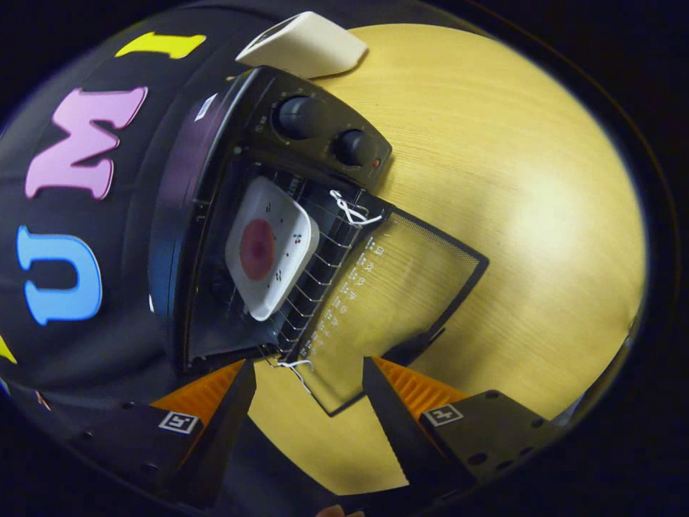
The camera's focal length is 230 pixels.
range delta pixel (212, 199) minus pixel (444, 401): 0.044m
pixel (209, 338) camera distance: 0.252m
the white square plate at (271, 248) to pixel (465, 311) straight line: 0.219m
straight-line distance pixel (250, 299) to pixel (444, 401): 0.249m
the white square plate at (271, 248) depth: 0.246m
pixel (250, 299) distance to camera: 0.269m
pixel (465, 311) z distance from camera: 0.211m
